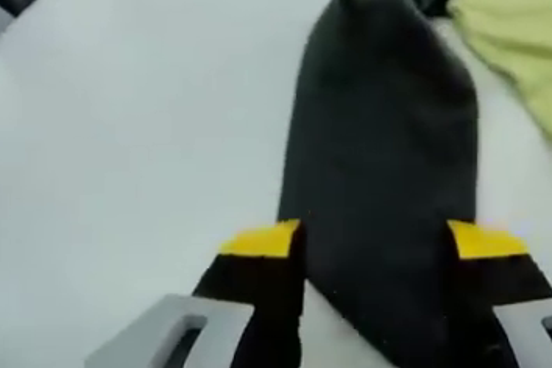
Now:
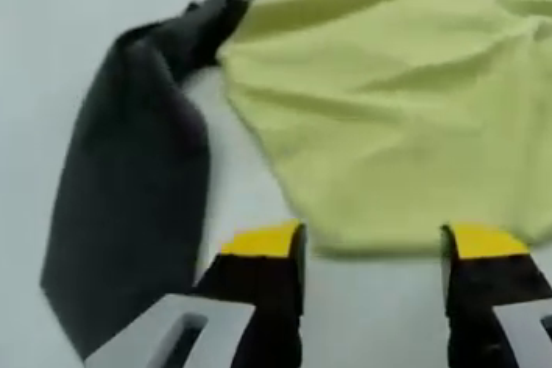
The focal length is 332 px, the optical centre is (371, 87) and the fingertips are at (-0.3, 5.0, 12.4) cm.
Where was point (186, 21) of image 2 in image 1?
out of view
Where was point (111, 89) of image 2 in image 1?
[342, 37]
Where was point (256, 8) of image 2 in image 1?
out of view
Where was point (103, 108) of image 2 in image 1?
[335, 55]
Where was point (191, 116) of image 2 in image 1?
[454, 59]
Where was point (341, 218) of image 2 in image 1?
out of view
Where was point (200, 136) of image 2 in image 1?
[462, 77]
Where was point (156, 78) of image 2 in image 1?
[410, 24]
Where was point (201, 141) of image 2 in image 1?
[464, 82]
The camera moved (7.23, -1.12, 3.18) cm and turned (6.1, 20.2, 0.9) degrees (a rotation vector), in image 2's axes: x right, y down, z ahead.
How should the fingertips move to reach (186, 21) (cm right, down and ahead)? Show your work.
Match in image 1: out of view, so can't triangulate
Depth by eye: about 19.8 cm
Right of the camera: about -12.6 cm
Down from the camera: about -4.5 cm
From the fingertips = (right, down, depth) - fingertips = (-12.6, -4.5, 19.8) - (-0.3, 5.0, 12.4) = (-12.3, -9.5, 7.4) cm
Would the fingertips close on that exact spot? no
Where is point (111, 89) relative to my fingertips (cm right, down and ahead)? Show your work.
Match in image 1: (342, 37)
Lens distortion: too large to triangulate
Depth by eye: about 15.2 cm
Right of the camera: about -15.4 cm
Down from the camera: about 0.1 cm
From the fingertips = (right, down, depth) - fingertips = (-15.4, 0.1, 15.2) - (-0.3, 5.0, 12.4) = (-15.1, -4.9, 2.8) cm
Would the fingertips close on that exact spot? no
